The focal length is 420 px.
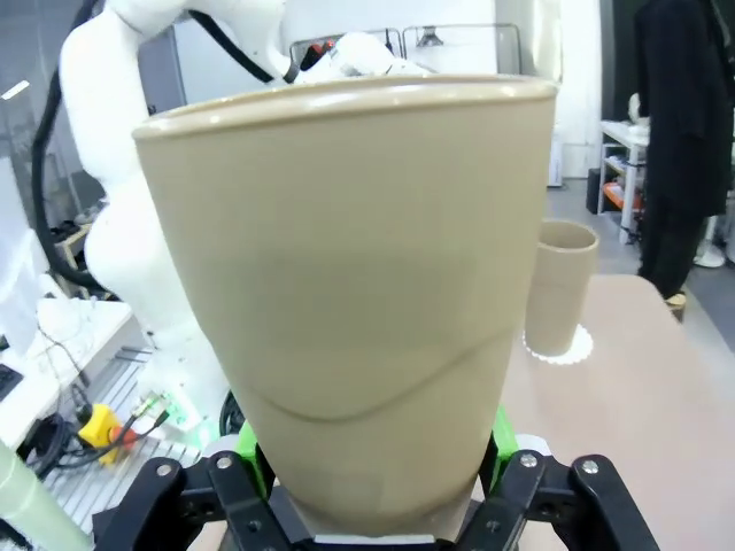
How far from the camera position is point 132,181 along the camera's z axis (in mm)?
472

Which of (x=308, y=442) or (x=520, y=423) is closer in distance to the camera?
(x=308, y=442)

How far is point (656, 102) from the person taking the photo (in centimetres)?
144.9

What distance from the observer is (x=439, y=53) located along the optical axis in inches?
124.03

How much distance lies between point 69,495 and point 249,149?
0.775 metres

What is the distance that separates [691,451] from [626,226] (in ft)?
8.137

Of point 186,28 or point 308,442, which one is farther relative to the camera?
point 186,28

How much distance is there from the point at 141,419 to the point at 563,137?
150.45 inches

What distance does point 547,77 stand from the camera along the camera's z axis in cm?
312.1

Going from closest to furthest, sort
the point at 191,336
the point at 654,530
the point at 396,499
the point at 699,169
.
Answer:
the point at 396,499 < the point at 654,530 < the point at 191,336 < the point at 699,169

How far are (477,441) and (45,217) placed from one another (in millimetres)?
652

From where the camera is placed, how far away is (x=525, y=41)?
9.813 ft

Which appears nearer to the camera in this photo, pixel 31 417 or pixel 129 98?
pixel 129 98

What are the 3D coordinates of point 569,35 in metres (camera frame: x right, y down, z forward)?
(1.710, -2.202, 2.911)

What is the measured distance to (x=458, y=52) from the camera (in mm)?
3125

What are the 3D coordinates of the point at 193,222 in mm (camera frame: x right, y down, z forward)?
(-28, -10, 59)

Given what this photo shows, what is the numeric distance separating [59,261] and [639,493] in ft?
2.570

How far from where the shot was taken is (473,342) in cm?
7.4

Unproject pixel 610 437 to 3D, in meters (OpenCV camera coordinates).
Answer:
(0.252, 0.162, 0.375)

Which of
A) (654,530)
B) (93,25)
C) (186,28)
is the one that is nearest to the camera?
(654,530)

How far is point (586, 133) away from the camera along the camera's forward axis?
3.318 m

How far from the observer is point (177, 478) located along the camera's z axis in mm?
90

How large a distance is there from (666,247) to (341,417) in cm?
213.2
